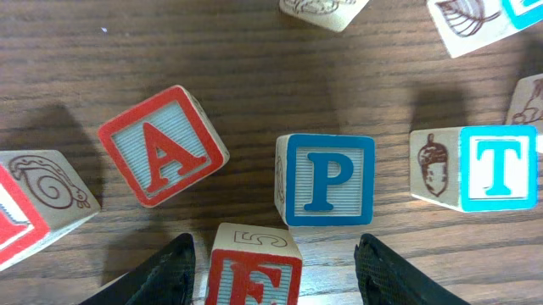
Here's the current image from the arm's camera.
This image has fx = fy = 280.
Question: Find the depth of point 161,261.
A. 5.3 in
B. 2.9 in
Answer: B

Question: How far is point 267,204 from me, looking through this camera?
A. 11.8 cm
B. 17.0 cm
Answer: A

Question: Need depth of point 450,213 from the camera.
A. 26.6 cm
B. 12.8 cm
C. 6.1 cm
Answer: B

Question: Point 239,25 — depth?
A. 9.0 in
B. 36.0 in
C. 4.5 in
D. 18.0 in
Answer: C

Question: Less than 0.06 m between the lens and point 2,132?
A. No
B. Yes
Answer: A

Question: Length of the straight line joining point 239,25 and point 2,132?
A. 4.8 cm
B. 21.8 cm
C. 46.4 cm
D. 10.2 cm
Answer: D

